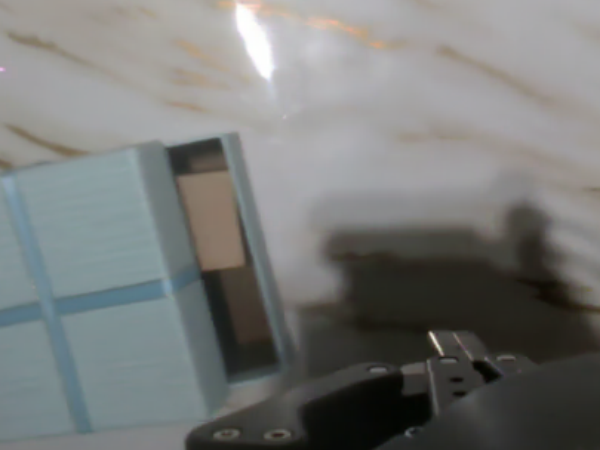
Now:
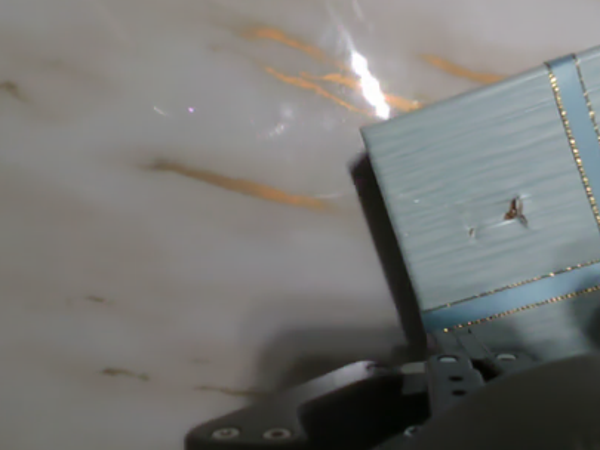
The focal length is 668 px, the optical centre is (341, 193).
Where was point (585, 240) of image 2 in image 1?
[25, 290]
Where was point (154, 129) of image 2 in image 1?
out of view
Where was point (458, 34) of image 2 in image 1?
[40, 112]
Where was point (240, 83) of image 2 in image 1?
out of view
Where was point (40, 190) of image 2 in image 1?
out of view
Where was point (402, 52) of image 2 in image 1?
out of view
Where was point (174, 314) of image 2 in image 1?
out of view
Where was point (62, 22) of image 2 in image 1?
out of view
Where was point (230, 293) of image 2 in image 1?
out of view
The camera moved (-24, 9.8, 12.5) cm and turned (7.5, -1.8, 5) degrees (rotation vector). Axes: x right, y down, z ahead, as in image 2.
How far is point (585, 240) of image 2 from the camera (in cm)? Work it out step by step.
Match in image 1: (25, 290)
Lens distortion: small
With the camera's turn undone = (25, 290) rotated by (-7.5, 1.8, -5) degrees = (55, 406)
Parallax in x = 55 − 585 = -530 px
Pixels from centre = 55 − 341 = -286 px
Depth = (focal length × move right − pixels from centre × move ahead) ÷ parallax = (668 × (-24) − (-286) × 12.5) ÷ (-530) = (-16032 − (-3575)) ÷ (-530) = -12457 ÷ (-530) = 23.5 cm
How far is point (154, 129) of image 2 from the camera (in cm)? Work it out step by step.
Match in image 1: out of view, so can't triangulate
Estimated depth ≈ 31.8 cm
